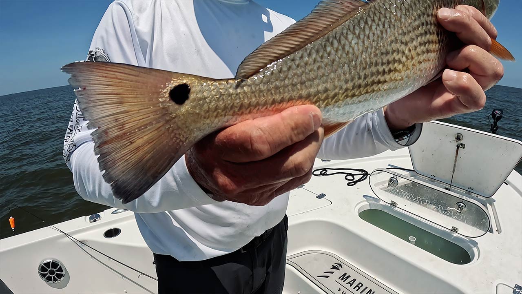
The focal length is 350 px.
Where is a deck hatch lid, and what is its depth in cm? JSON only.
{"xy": [431, 203], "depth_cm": 116.4}
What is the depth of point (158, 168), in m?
0.334
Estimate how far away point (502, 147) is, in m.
1.079
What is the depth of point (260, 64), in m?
0.394
